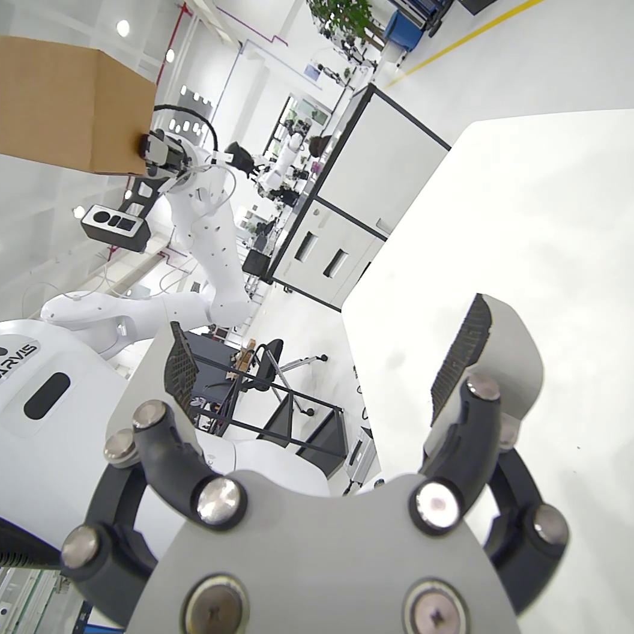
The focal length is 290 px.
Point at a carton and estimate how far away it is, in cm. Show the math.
Position in the image: (70, 102)
Endpoints: (61, 167), (80, 46)
Span in the image = √((80 − 61)² + (167 − 46)²) = 122 px
Actual span ≈ 8.2 cm
Distance = focal length × actual span ÷ span in the image = 290 × 8.2 ÷ 122 = 19.5 cm
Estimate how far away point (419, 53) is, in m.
3.312
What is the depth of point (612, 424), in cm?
22.9
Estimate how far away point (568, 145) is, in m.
0.388
